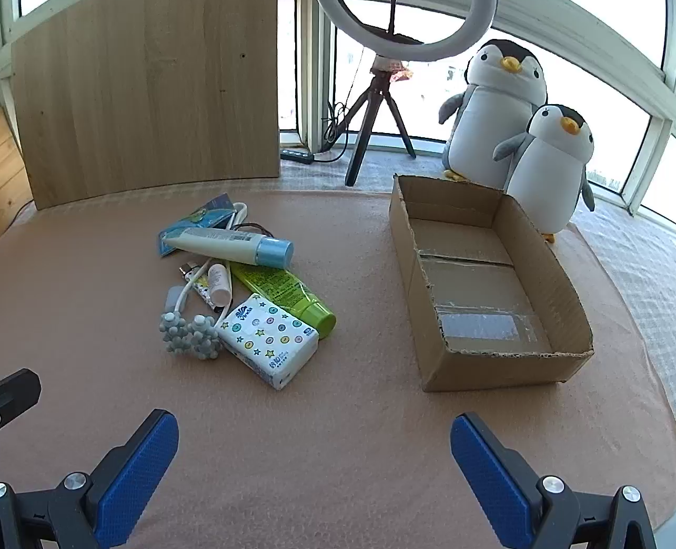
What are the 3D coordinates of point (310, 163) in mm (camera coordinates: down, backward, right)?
(-196, -545, -46)

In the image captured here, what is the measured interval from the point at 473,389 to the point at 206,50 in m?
0.550

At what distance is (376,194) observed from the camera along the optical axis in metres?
0.472

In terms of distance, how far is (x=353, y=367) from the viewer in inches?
10.46

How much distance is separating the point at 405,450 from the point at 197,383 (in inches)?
7.01

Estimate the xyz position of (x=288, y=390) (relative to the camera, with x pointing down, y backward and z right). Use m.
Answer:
(0.092, -0.246, -0.039)

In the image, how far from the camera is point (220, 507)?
17.2 cm

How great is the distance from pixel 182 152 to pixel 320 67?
0.266m

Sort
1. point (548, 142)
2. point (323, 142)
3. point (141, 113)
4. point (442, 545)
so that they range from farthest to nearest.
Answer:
1. point (323, 142)
2. point (141, 113)
3. point (548, 142)
4. point (442, 545)

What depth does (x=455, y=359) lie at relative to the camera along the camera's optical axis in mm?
213

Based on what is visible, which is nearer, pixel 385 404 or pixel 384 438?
pixel 384 438

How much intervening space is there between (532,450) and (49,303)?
0.556 metres

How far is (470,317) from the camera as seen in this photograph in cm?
30.8

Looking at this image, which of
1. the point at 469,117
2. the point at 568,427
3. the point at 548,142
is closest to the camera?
the point at 568,427

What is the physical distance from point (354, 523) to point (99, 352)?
281mm

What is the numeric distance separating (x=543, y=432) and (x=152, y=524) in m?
0.332

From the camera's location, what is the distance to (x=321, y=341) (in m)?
0.284

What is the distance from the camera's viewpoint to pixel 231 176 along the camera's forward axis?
495 mm

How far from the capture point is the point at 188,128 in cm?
44.1

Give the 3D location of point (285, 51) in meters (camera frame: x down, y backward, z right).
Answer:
(-0.412, -0.487, -0.083)

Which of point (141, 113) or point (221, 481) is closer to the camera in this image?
point (221, 481)

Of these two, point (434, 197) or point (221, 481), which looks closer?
point (221, 481)

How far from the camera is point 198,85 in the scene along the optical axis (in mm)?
405
